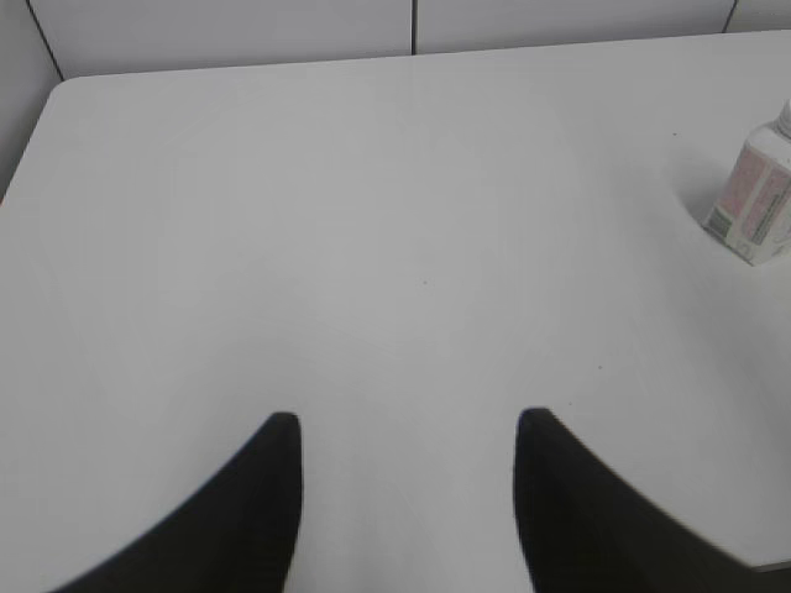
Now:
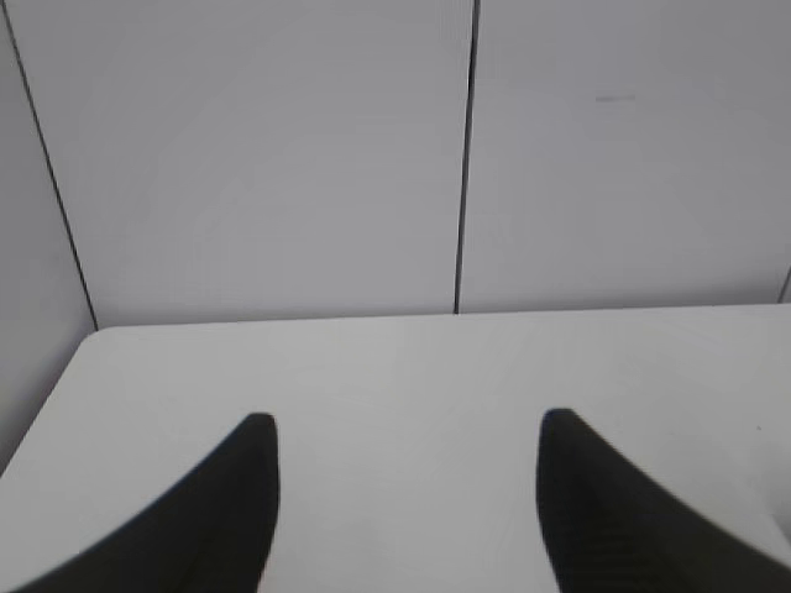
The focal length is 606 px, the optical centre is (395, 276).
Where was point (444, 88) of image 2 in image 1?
out of view
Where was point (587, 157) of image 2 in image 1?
out of view
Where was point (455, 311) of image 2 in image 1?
[413, 52]
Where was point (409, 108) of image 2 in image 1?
out of view
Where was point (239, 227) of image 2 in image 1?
out of view
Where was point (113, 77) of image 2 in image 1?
out of view
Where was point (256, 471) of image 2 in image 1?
on the gripper
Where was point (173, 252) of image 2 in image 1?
out of view
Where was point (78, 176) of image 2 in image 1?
out of view
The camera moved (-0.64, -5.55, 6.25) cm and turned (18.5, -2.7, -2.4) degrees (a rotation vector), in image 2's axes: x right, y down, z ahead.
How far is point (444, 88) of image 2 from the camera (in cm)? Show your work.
Match in image 1: out of view, so can't triangulate
Depth ≈ 51.9 cm
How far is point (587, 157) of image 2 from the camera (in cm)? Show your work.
Match in image 1: out of view, so can't triangulate
Depth ≈ 55.7 cm
